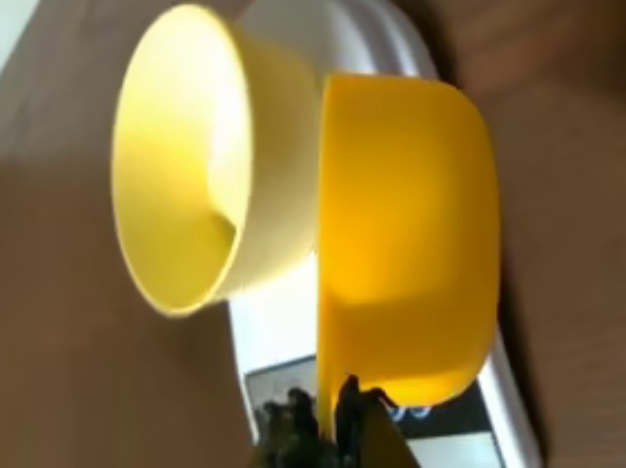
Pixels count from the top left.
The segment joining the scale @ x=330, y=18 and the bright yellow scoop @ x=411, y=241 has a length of eighteen centimetres.
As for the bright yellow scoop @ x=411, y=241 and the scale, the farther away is the scale.
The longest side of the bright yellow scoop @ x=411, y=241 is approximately five centimetres.
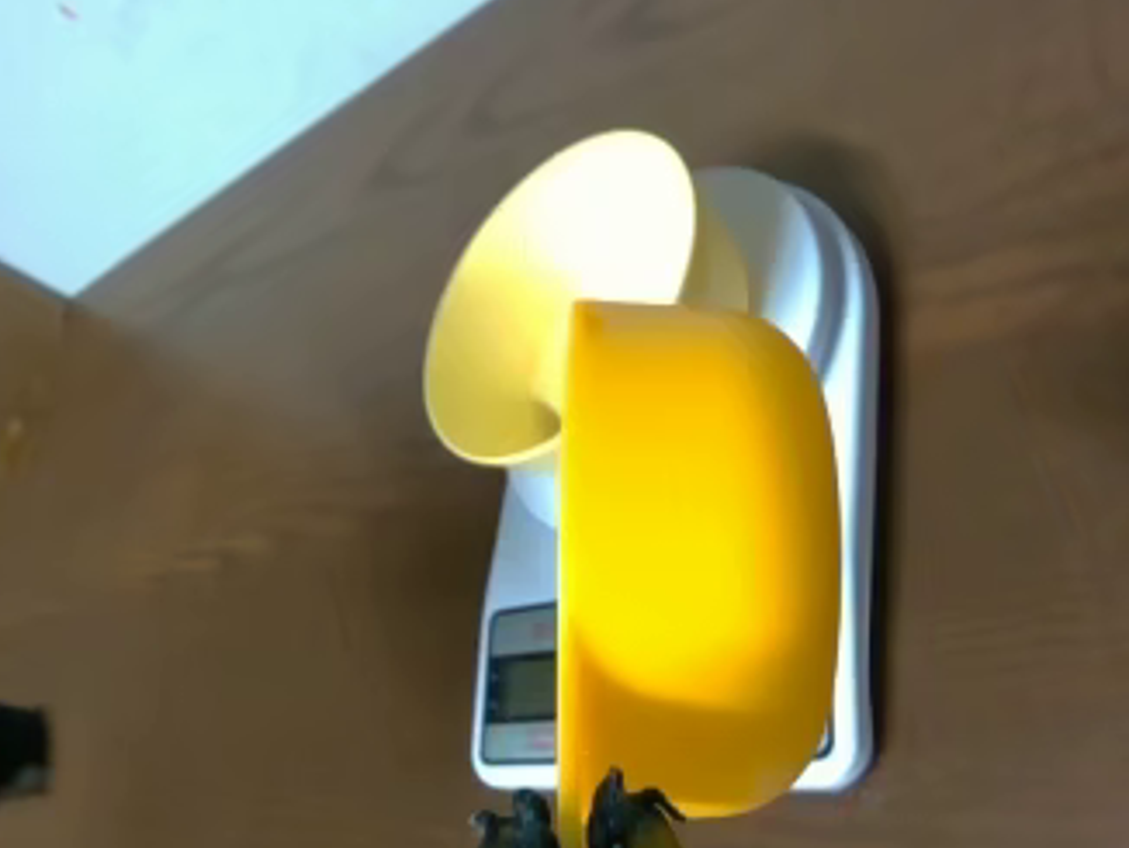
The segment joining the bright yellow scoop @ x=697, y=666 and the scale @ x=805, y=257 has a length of twenty-seven centimetres.
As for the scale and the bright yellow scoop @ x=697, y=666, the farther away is the scale.
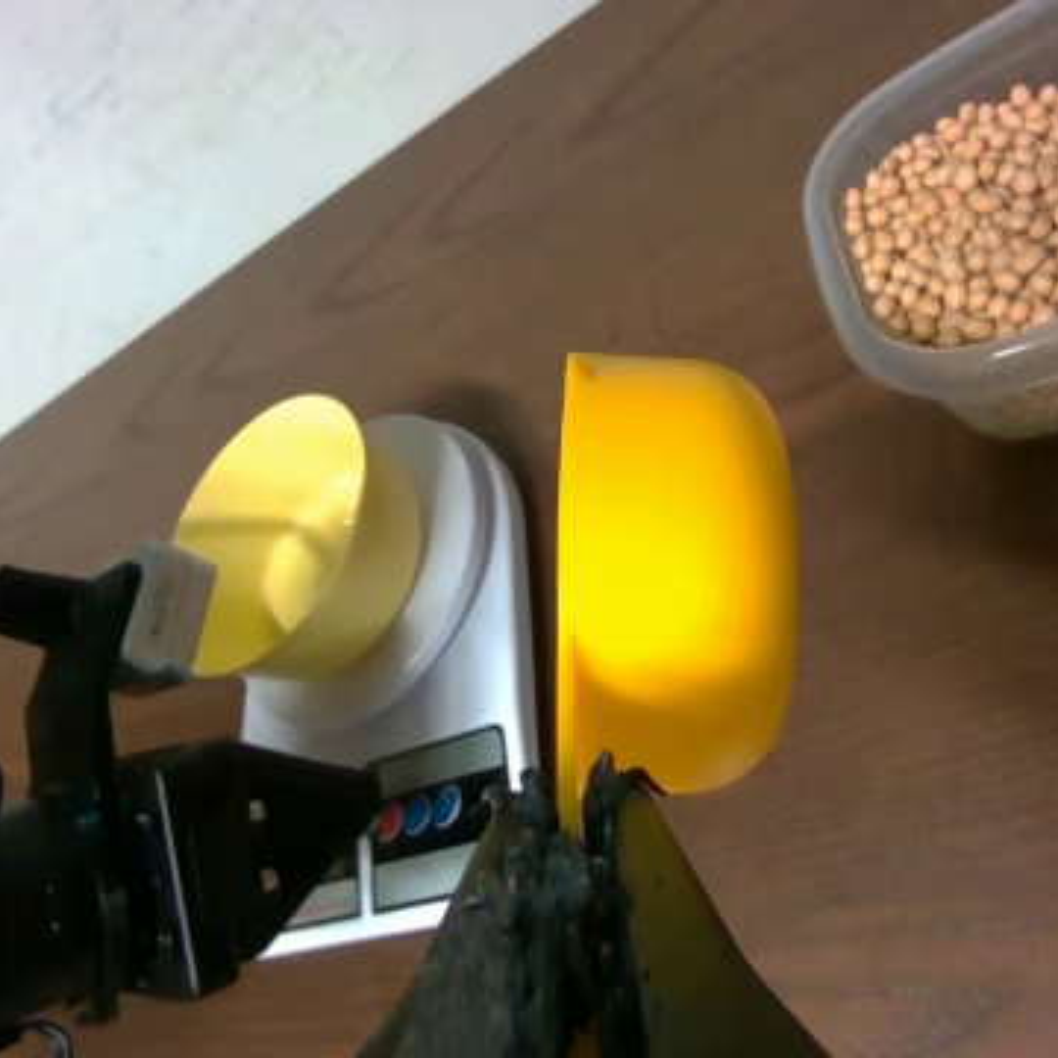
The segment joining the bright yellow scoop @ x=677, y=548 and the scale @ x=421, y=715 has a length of twenty-seven centimetres.
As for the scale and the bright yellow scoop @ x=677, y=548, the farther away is the scale.
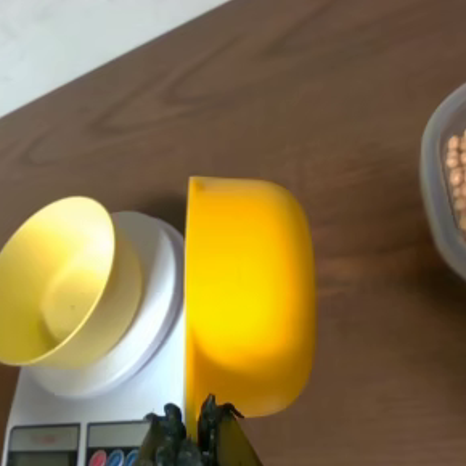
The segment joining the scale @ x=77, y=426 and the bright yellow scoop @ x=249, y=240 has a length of twenty-seven centimetres.
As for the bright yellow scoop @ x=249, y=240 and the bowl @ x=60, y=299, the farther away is the bowl.
